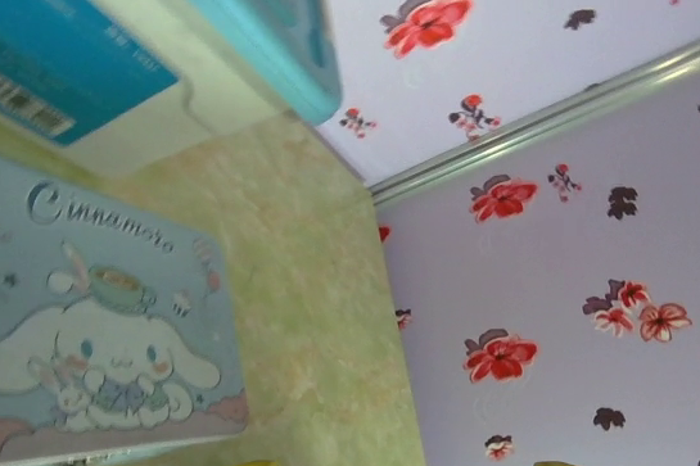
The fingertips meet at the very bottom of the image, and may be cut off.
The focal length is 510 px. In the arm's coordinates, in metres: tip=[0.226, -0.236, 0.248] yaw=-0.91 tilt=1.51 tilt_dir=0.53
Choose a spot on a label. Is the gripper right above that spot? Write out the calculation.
Label: at (70, 72)
Going straight down, the gripper lands: left of the image
Error right in the image ≈ -0.094 m, after correcting for the viewing angle (in raw pixels, the point is right of the landing spot)
Error up in the image ≈ 0.223 m
Image right, in the arm's axes = (cos(yaw), sin(yaw)) = (cos(-0.91), sin(-0.91)) = (0.614, -0.790)
Image up, in the arm's axes = (-sin(yaw), cos(yaw)) = (0.790, 0.614)
Move = error right × image right + error up × image up = -0.094 × (0.614, -0.790) + 0.223 × (0.790, 0.614) = (0.118, 0.211) m
Target = tip + move = (0.226, -0.236) + (0.118, 0.211) = (0.344, -0.025) m
Distance to move = √(0.118² + 0.211²) = 0.242 m
Lined up (within 0.02 m)? 0.242 ≥ 0.02, so no
